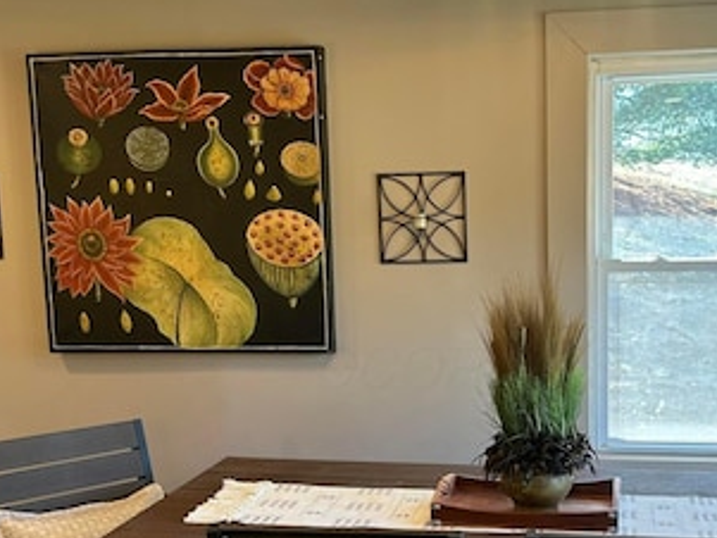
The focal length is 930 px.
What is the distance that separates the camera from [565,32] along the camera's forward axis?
295 centimetres

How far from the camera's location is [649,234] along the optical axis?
2983mm

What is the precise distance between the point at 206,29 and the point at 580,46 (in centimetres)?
122

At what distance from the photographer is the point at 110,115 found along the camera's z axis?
3.27 meters

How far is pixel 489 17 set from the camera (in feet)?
9.96

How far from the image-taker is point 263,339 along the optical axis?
320 cm

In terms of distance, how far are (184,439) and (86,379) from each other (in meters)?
0.40

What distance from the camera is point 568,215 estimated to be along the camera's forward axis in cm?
297

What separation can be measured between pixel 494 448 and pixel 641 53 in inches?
58.2

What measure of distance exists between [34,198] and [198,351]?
77 cm

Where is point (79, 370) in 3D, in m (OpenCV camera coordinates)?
(-0.97, 0.37, 3.39)

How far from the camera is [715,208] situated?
9.59ft

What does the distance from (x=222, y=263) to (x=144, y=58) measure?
2.33ft

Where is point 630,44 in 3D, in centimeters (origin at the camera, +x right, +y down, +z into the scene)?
(85, -70, 290)

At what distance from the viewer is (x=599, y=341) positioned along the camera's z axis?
301cm

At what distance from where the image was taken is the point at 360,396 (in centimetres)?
317

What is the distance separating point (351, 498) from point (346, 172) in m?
1.22

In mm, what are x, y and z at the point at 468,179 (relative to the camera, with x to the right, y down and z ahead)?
(362, -287, 3063)
